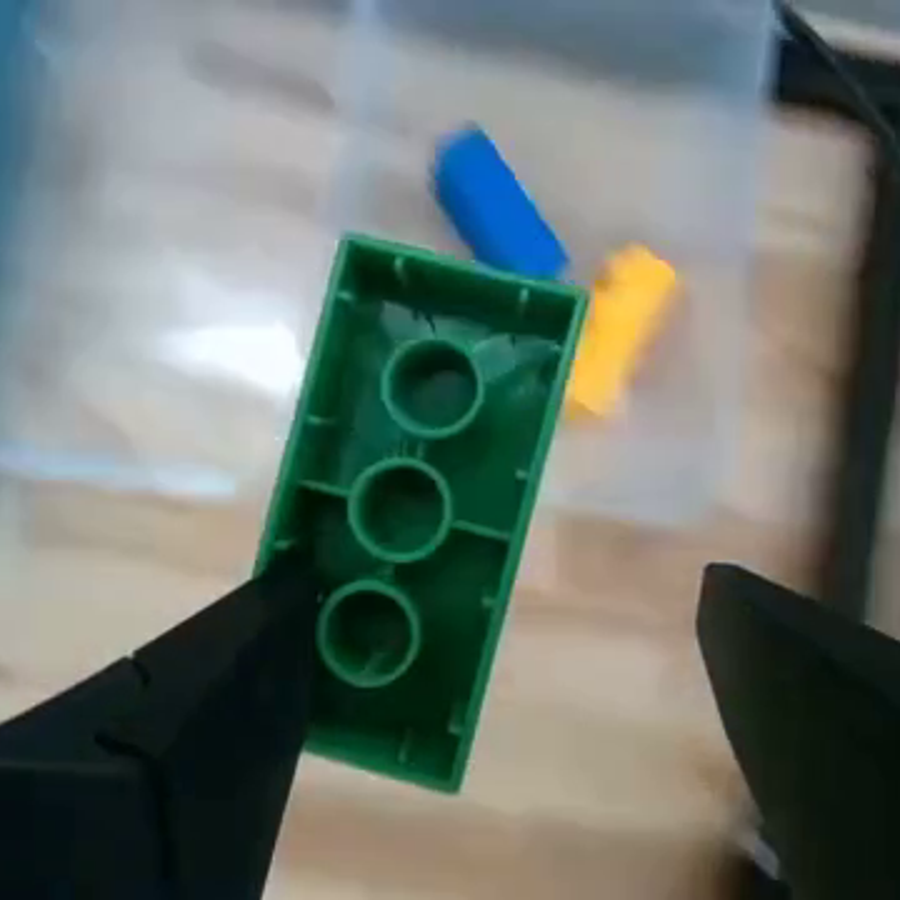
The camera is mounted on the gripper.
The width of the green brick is 0.032 m.
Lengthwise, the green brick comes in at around 0.064 m.
